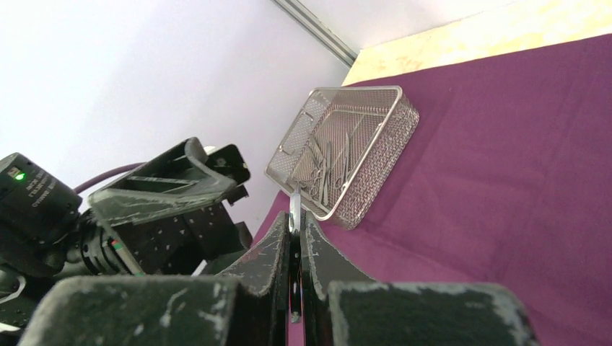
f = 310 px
**Which of the spot at pixel (410, 231) and the spot at pixel (302, 189) is at the greater distance from the camera?
A. the spot at pixel (302, 189)
B. the spot at pixel (410, 231)**
A.

**Distance of the spot at pixel (371, 78) from the lens?
A. 723 millimeters
B. 354 millimeters**
A.

**What depth does the camera see the spot at pixel (434, 257) at?
A. 652 millimeters
B. 382 millimeters
C. 1893 millimeters
D. 1111 millimeters**
B.

**How far apart, point to point, are the spot at pixel (69, 276) and the spot at pixel (410, 231)?
A. 198 millimeters
B. 103 millimeters
C. 378 millimeters
D. 723 millimeters**
C.

**the depth at the spot at pixel (565, 223)?
A. 2142 millimeters
B. 568 millimeters
C. 293 millimeters
D. 1103 millimeters**
C.

**Give me the depth of the spot at pixel (203, 202).
A. 161 millimeters
B. 707 millimeters
C. 337 millimeters
D. 76 millimeters**
A.

**What's the depth to the spot at pixel (69, 276)?
A. 404 millimeters
B. 237 millimeters**
B.

